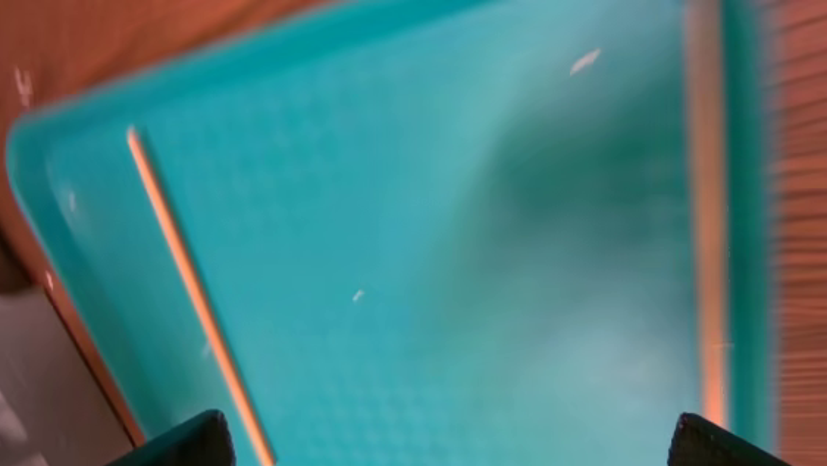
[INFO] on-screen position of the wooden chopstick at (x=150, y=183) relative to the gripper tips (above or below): Above
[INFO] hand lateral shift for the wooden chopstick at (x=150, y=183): Left: 7.1 inches
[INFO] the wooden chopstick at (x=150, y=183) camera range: 11.2 inches
